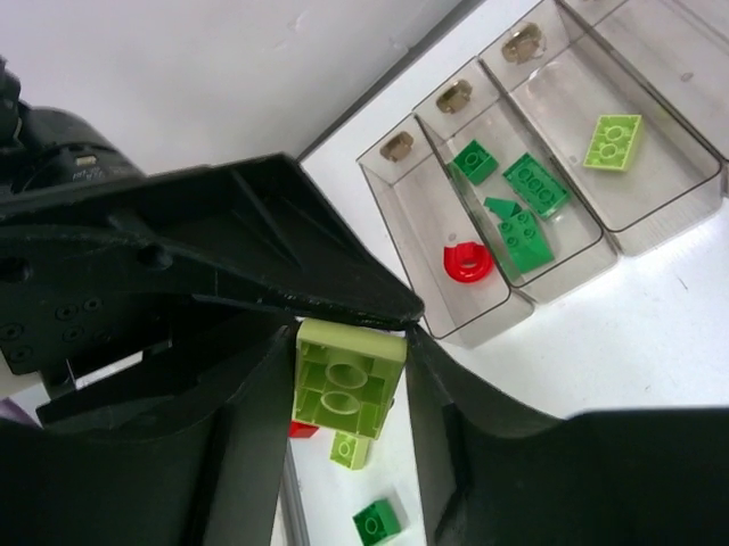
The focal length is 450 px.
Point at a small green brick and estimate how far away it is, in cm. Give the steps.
Location: (527, 247)
Edges: (512, 218), (537, 266)
Size in pixels = √((537 - 512)² + (266 - 218)²) = 54 px
True size ≈ 4.8 cm
Depth = focal length · true size / size in pixels = 450 · 4.8 / 54 = 40.0 cm
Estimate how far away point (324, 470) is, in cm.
48.4
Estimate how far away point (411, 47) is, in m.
0.661
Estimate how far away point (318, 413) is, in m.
0.144
